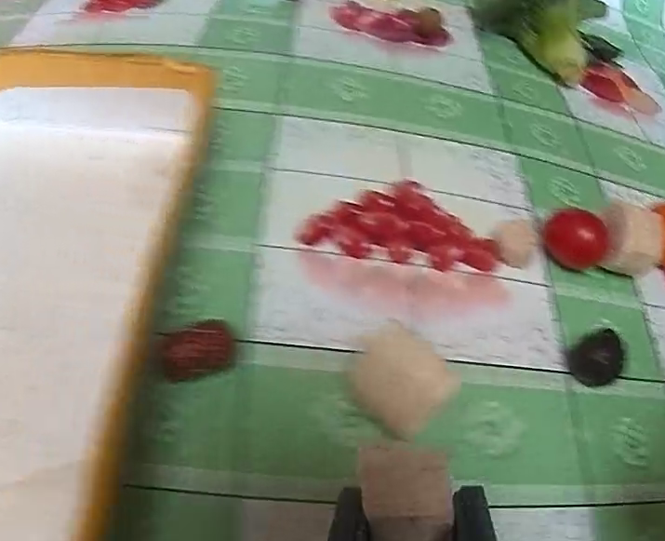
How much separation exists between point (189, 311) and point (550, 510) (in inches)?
6.21

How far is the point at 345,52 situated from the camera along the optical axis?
35.3 cm

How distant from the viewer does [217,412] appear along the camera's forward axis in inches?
7.66

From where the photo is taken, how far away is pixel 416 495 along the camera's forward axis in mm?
107

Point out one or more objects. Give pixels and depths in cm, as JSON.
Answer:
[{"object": "tan cube", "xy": [405, 502], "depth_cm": 10.5}, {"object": "yellow-rimmed tray", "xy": [110, 311], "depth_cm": 21.0}, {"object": "table", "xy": [604, 133], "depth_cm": 35.9}]

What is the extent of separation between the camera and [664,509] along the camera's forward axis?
0.193 meters

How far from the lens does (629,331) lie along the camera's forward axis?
9.84 inches

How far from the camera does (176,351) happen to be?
0.189 meters

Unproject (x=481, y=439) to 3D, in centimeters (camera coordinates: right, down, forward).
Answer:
(5.6, 6.3, 20.3)

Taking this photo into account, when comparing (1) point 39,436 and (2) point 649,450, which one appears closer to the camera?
(1) point 39,436

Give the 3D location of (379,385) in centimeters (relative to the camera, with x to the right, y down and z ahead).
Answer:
(1.5, 3.9, 18.8)

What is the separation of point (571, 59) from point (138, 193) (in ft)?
1.007

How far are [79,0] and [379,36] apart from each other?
0.731 ft

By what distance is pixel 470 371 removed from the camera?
0.221 metres

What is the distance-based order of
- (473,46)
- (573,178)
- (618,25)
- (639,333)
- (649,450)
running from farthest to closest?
(618,25) → (473,46) → (573,178) → (639,333) → (649,450)

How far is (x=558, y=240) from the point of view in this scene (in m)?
0.254

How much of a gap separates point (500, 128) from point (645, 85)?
214 millimetres

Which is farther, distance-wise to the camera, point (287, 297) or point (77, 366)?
point (287, 297)
